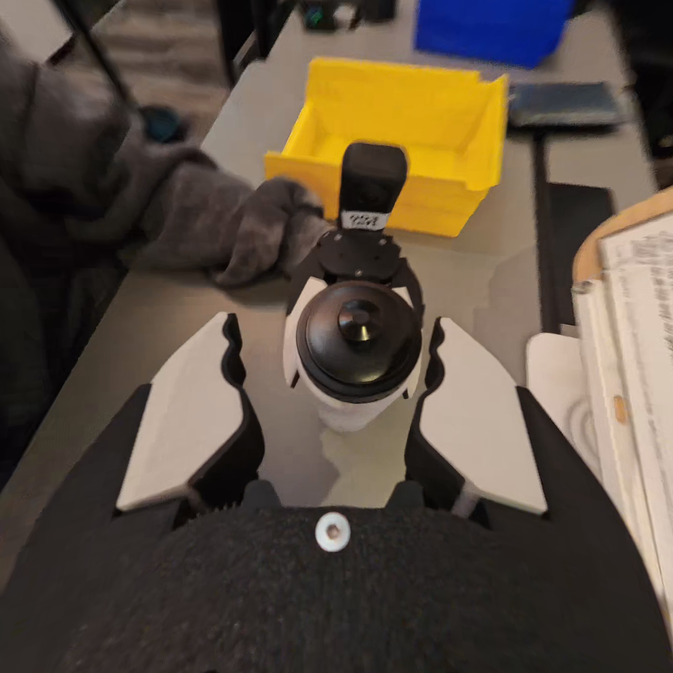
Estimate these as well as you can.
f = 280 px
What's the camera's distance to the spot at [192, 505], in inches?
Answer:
2.3 in
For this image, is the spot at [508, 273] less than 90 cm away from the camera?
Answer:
yes
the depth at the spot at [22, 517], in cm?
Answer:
29.7 cm
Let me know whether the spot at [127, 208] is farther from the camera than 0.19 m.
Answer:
yes
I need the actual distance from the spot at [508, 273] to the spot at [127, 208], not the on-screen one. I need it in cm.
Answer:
51.8 cm
